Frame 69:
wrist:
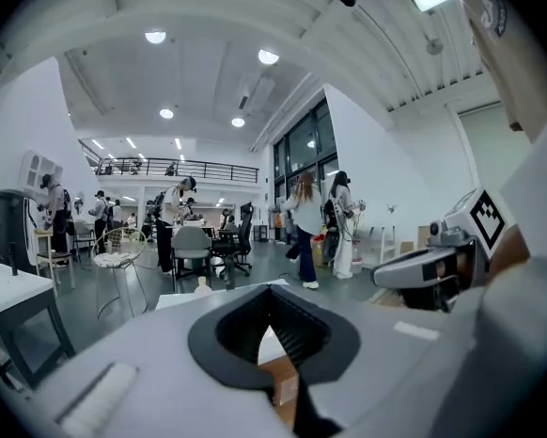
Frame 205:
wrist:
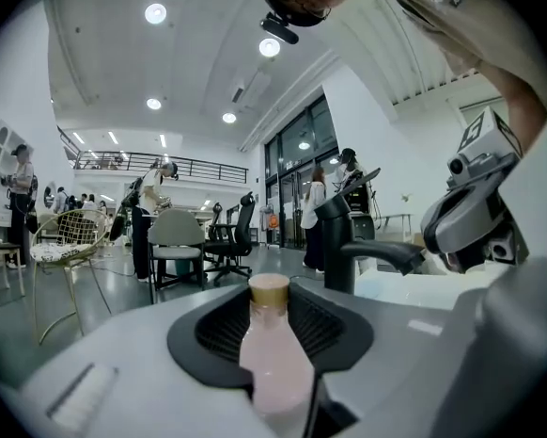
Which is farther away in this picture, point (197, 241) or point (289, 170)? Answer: Point (289, 170)
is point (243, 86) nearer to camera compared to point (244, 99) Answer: Yes
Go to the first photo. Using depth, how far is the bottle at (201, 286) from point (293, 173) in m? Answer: 4.90 metres
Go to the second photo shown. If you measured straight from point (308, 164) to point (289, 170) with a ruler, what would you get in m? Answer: 0.74 metres
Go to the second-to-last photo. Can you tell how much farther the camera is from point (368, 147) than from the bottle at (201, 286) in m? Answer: 1.74 metres
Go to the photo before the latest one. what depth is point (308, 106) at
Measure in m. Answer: 3.90 metres
